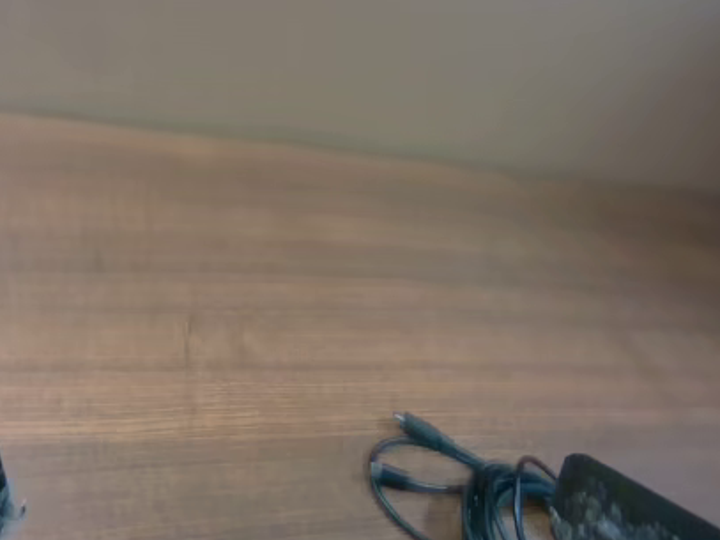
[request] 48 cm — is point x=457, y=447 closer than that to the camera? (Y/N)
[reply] Y
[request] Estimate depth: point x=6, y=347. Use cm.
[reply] about 31.3 cm
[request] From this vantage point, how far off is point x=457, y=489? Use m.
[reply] about 0.340 m
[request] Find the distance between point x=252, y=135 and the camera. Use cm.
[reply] about 63.0 cm
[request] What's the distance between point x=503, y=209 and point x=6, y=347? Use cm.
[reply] about 52.0 cm
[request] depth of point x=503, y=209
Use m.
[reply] about 0.666 m
